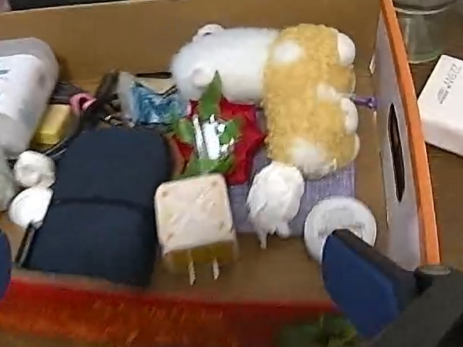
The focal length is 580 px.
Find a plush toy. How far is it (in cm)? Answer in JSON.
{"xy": [309, 74], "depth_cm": 33.6}
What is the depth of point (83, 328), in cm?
27.2
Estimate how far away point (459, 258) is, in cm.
28.9
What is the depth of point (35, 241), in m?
0.32
